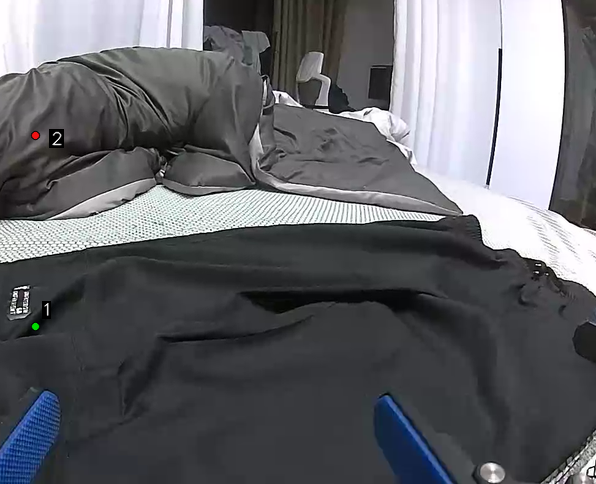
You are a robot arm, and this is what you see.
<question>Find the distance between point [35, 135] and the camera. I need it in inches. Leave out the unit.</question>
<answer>22.0</answer>
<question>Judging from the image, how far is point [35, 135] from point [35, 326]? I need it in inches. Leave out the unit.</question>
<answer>19.2</answer>
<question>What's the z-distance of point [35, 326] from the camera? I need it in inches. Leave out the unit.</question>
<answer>10.2</answer>
